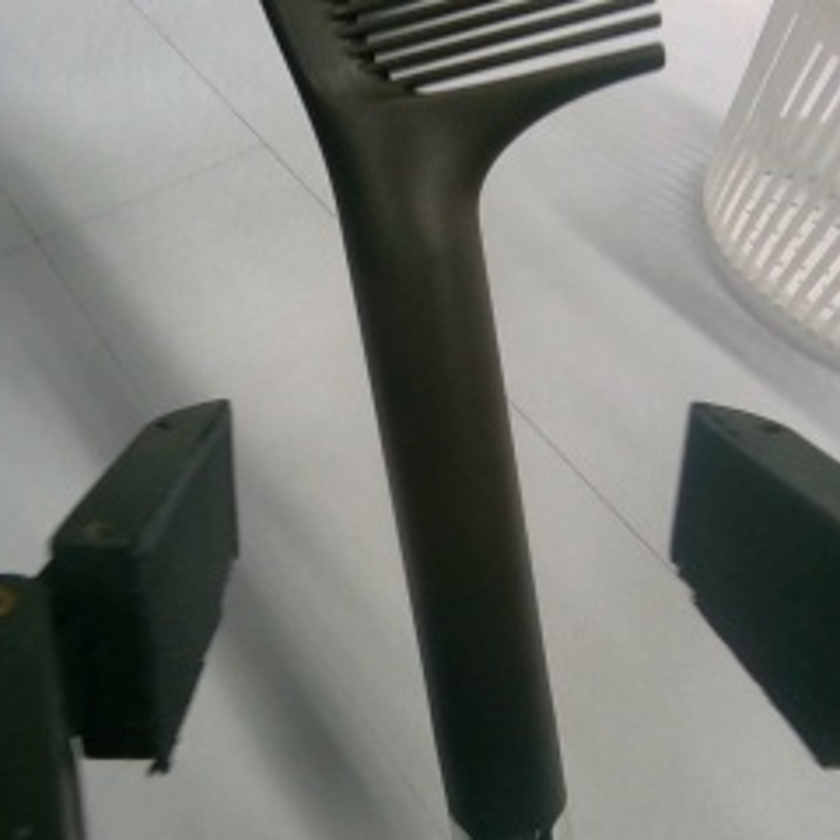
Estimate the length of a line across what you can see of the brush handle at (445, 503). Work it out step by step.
True size ≈ 1.3 cm
Edge pixels: (398, 512), (515, 490)
Size in the image = √((515 − 398)² + (512 − 490)²) = 119 px
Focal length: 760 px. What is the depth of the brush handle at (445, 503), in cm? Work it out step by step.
Distance = focal length × true size ÷ size in the image = 760 × 1.3 ÷ 119 = 8.3 cm
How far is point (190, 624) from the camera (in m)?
0.083
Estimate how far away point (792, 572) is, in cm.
7.8
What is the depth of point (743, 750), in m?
0.188
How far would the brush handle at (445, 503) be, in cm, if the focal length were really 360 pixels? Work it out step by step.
Distance = focal length × true size ÷ size in the image = 360 × 1.3 ÷ 119 = 3.9 cm
